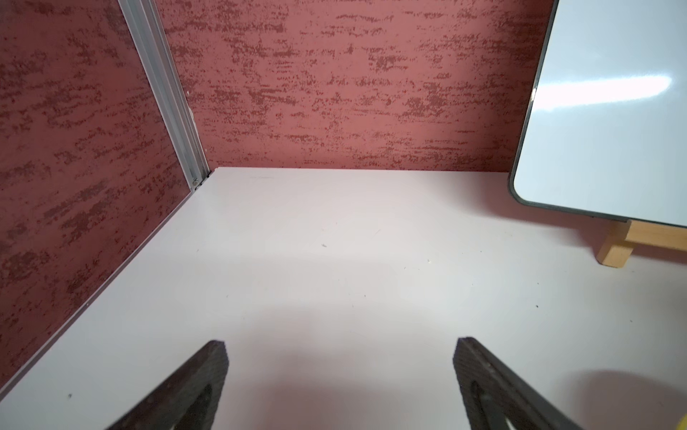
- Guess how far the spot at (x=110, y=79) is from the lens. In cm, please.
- 31.6cm.
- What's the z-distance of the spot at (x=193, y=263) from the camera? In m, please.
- 0.275m.
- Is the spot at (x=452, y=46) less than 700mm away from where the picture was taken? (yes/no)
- Yes.
